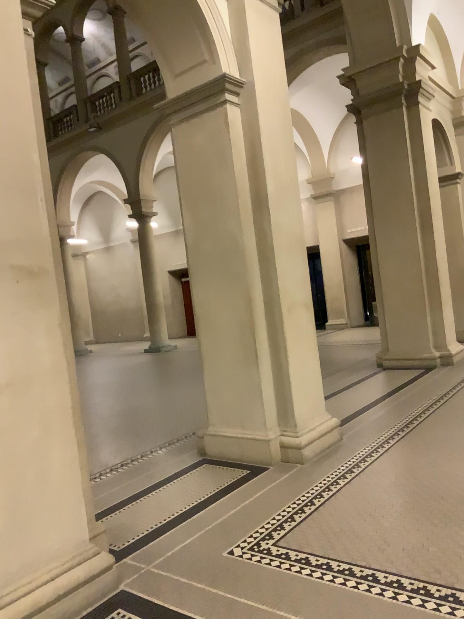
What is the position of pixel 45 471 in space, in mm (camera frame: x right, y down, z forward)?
(-904, 824, 2516)

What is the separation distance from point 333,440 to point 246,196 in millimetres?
2276

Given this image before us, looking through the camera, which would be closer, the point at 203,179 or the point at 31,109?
the point at 31,109

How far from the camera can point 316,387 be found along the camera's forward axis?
466 cm

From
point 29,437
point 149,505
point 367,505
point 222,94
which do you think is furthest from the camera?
point 222,94

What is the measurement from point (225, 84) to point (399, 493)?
343 centimetres

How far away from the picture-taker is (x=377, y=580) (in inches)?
95.8

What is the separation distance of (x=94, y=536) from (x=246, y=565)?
95 cm

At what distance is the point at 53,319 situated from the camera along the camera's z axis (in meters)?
2.61

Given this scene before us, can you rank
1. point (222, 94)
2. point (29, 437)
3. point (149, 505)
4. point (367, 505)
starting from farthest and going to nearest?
point (222, 94)
point (149, 505)
point (367, 505)
point (29, 437)

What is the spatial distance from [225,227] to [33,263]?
211 centimetres

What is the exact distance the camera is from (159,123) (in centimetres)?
476

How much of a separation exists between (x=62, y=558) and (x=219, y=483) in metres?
1.58

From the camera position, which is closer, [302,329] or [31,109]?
[31,109]

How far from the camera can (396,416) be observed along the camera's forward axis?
4.99 meters

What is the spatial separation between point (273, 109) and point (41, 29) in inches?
85.0

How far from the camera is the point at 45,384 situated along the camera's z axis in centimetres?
254

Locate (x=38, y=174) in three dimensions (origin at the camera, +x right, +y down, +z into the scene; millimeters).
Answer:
(-990, -662, 2654)

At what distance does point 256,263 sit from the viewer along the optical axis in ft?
14.3

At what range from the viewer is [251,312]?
4363 millimetres

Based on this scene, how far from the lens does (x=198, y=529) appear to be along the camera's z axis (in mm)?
3186

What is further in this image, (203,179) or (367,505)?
(203,179)

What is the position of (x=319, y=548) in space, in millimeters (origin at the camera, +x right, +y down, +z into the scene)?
(475, 1328, 2781)
